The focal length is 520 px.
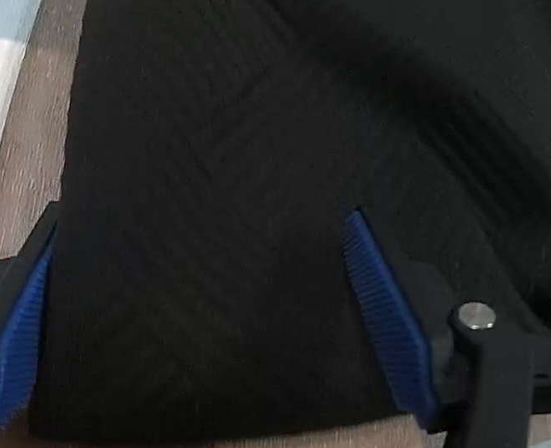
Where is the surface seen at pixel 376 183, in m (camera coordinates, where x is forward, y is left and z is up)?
(0.160, -0.032, 0.012)

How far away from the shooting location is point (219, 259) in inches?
5.06

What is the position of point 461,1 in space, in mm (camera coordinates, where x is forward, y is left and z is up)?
(205, -86, 93)

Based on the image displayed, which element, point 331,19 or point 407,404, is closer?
point 407,404

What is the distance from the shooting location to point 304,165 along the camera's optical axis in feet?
0.49

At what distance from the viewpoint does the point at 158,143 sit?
0.421 feet

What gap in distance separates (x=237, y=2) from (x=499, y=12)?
0.14 metres

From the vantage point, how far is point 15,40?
0.14 metres

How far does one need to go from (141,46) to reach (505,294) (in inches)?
5.69

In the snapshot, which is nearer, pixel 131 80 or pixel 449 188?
pixel 131 80

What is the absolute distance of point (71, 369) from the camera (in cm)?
10.4

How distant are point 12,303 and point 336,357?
0.09 m

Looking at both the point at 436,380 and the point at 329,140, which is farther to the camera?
the point at 329,140

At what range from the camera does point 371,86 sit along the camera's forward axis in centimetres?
16.9

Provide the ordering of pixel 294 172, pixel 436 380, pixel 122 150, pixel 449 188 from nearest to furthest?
pixel 436 380 → pixel 122 150 → pixel 294 172 → pixel 449 188

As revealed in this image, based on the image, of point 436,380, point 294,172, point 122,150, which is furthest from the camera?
point 294,172

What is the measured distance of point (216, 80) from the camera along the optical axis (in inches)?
5.59

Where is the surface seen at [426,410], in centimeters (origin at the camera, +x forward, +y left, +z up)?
(7.5, -2.3, -3.0)

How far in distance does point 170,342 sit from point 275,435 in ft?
0.15

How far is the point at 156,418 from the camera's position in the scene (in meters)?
0.11

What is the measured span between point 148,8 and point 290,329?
0.10 meters

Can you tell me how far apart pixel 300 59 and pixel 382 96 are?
0.104 ft

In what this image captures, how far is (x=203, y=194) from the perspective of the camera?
0.431ft
